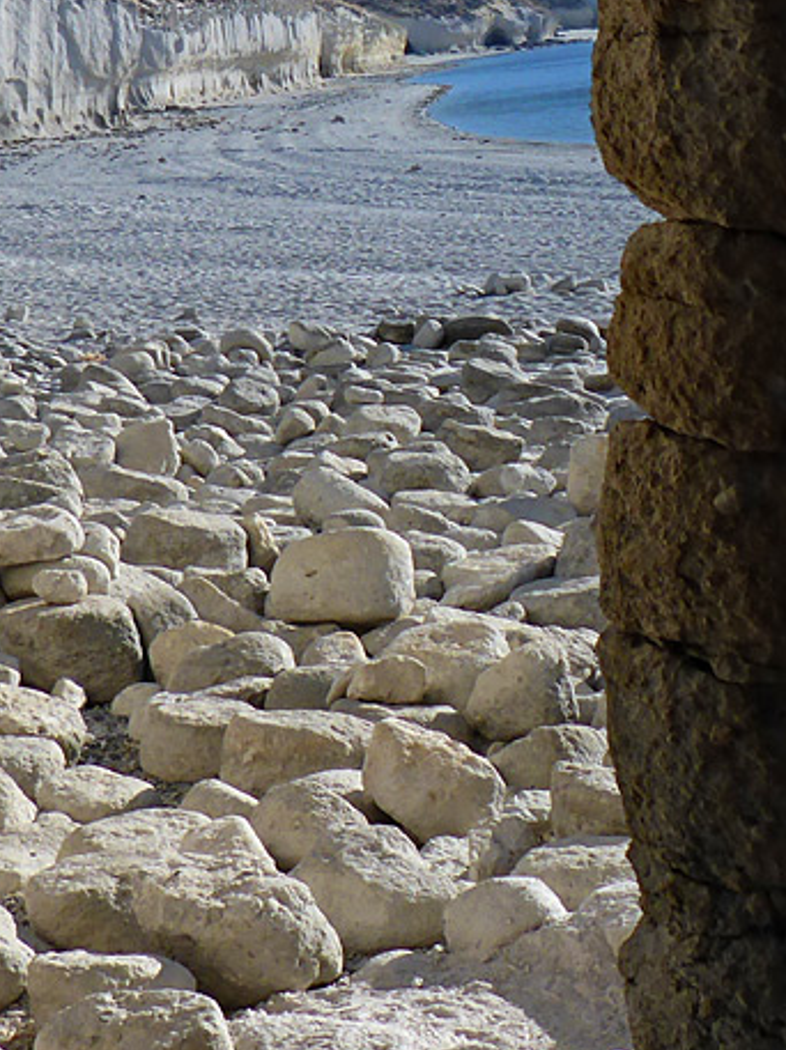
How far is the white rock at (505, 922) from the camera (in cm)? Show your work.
Endpoints: (447, 948), (553, 891)
Real span: about 28.8 cm
Span in pixels = sqrt((553 - 447)^2 + (948 - 891)^2) = 120 px
Focal length: about 2310 px
Distance from the camera = focal length * real span / span in pixels = 2310 * 28.8 / 120 = 554.4 cm
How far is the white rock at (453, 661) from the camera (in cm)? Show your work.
Endpoints: (379, 654), (507, 654)
Real span: about 39.7 cm
Span in pixels = 507 - 379 = 128 px
Distance from the camera = focal length * real span / span in pixels = 2310 * 39.7 / 128 = 716.5 cm
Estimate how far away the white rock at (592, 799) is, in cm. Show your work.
Endpoints: (550, 799), (622, 800)
Real span: about 19.2 cm
Span in pixels = sqrt((622 - 550)^2 + (800 - 799)^2) = 72 px
Distance from the camera = focal length * real span / span in pixels = 2310 * 19.2 / 72 = 616.0 cm
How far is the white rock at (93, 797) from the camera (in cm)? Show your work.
Endpoints: (38, 808), (143, 778)
Real span: about 31.1 cm
Span in pixels = sqrt((143 - 38)^2 + (808 - 778)^2) = 109 px
Distance from the camera = focal length * real span / span in pixels = 2310 * 31.1 / 109 = 659.1 cm
